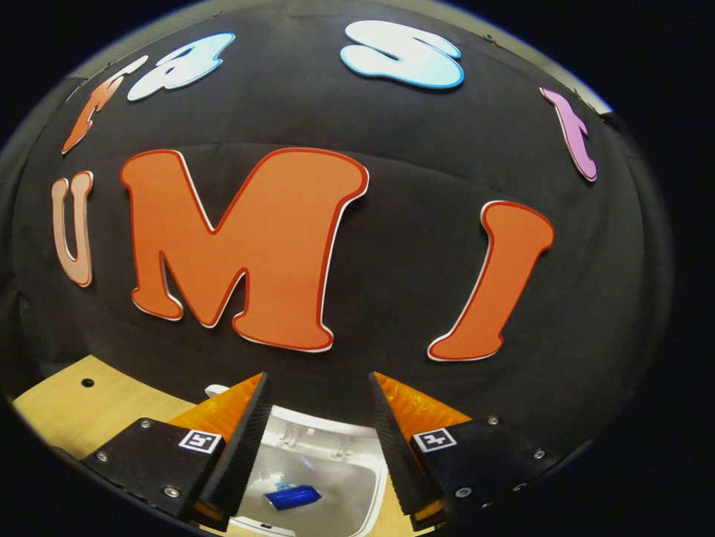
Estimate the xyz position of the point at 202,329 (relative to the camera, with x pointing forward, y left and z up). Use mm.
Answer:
(294, 231, -105)

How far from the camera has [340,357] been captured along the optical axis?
327mm

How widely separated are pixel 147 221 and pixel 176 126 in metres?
0.155

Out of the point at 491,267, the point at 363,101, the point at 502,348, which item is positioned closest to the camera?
the point at 363,101

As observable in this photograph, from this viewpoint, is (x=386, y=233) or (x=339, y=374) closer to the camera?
(x=386, y=233)

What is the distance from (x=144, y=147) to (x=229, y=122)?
0.457ft

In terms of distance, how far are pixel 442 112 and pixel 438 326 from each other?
321 millimetres

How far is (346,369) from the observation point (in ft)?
1.104

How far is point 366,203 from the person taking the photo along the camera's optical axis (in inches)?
9.90

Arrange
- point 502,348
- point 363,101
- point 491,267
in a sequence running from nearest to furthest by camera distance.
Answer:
point 363,101
point 491,267
point 502,348

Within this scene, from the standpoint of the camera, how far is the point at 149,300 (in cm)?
26.6

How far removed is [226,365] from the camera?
12.79 inches

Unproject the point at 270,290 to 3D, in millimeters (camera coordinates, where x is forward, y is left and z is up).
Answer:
(278, 106, -31)

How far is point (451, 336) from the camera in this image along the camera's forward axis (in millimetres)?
327

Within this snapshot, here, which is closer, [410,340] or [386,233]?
[386,233]

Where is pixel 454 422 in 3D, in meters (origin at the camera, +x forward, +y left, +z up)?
(0.081, -0.049, -0.078)

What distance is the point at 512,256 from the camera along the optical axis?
0.287m

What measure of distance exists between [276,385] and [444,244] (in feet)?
1.180

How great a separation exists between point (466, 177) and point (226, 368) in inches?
18.91

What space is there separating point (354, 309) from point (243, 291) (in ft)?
0.473

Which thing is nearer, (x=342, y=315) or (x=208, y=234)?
(x=208, y=234)

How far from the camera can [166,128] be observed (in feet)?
0.607

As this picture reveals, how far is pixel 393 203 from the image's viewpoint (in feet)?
0.833
